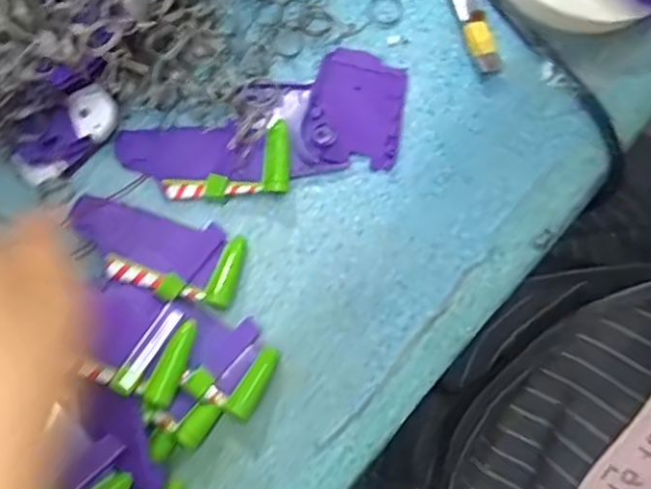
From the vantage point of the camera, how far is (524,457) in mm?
375

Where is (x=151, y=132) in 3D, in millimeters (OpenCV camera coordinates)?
(-92, -59, 333)

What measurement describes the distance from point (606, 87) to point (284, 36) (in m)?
0.167

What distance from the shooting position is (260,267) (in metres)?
0.338

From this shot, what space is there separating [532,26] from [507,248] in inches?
4.57

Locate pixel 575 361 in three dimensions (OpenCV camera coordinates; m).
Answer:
(0.120, 0.055, 0.365)

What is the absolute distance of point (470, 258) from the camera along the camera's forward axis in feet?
1.165

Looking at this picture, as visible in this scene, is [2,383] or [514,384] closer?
[2,383]

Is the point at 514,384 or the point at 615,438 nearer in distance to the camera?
the point at 615,438

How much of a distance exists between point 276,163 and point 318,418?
0.413 feet

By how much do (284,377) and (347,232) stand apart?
79 mm

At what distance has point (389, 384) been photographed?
345mm

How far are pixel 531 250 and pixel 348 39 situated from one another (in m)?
0.143

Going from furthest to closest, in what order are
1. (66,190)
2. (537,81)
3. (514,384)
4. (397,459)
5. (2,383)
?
(397,459) > (514,384) > (537,81) > (66,190) > (2,383)

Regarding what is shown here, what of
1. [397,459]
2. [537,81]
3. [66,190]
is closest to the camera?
[66,190]

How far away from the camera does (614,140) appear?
365 millimetres

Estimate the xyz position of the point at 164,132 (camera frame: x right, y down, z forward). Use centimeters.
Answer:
(-8.4, -5.8, 33.2)

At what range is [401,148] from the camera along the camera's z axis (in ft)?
1.161

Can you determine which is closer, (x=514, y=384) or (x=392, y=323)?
(x=392, y=323)

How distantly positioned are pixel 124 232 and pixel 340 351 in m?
0.123

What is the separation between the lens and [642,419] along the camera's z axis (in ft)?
1.088

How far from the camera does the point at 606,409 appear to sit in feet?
1.129

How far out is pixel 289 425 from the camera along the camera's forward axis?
337mm
